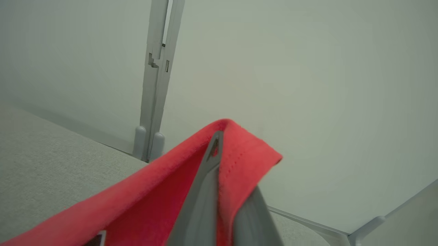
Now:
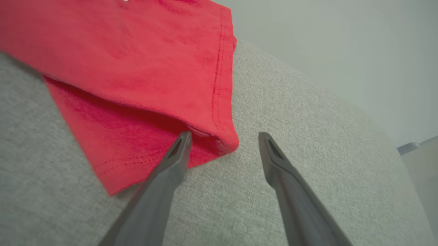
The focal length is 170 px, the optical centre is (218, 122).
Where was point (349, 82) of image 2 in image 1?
[297, 175]
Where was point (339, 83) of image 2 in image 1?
[289, 177]
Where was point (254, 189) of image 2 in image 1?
out of view
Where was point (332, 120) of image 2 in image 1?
out of view
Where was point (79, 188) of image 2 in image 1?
out of view
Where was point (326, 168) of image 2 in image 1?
out of view
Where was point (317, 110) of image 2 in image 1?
out of view
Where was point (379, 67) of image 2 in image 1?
[317, 162]
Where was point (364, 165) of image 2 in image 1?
out of view
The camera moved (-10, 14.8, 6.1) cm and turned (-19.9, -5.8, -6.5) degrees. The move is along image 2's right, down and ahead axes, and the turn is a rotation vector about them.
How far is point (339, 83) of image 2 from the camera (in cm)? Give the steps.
In image 1: (289, 177)
Lens distortion: small
With the camera's turn undone = (289, 177) rotated by (19.9, 5.8, 6.5) degrees = (302, 126)
Shift in y = 126 - 83 = 43 px
Pixels from centre = 126 - 122 = 4 px
Depth = (focal length * move down - pixels from centre * move ahead) / shift = (170 * 14.8 - 4 * 6.1) / 43 = (2516 - 24.4) / 43 = 2491.6 / 43 = 57.9 cm
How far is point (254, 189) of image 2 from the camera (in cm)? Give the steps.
In image 1: out of view, so can't triangulate
Estimated depth ≈ 12.5 cm
